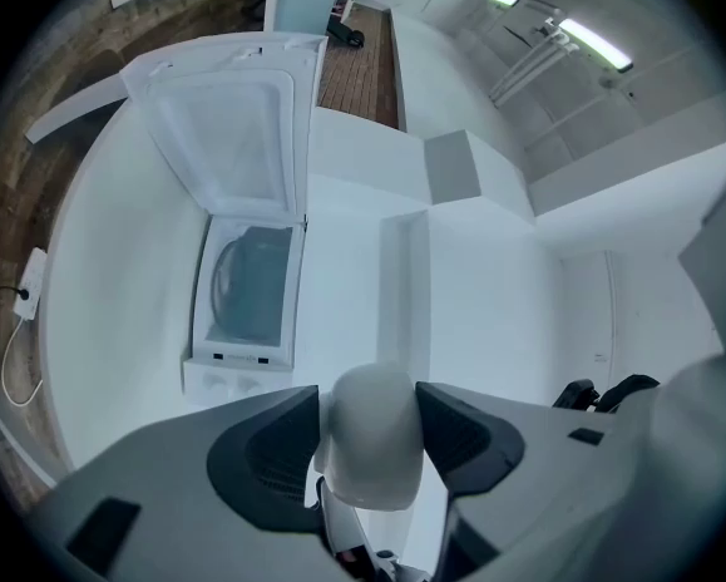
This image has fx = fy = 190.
Q: Please report the distance between the lens and the point at (459, 233).
(a) 14.1 inches
(b) 6.8 inches
(c) 3.3 inches
(d) 29.2 inches
A: d
Q: Which of the point at (275, 304) and the point at (299, 300) is the camera farther from?
(a) the point at (275, 304)
(b) the point at (299, 300)
A: b
Q: What's the depth to the point at (405, 192)?
(a) 25.4 inches
(b) 16.9 inches
A: a
Q: i need the depth for the point at (388, 166)
(a) 13.6 inches
(b) 25.1 inches
A: b
Q: What's the distance from my viewpoint to the point at (438, 246)?
(a) 10.6 inches
(b) 27.3 inches
(c) 43.9 inches
(d) 17.0 inches
A: b
Q: Is the point at (428, 246) less than 50 inches away from where the picture was taken?
(a) Yes
(b) No
A: a
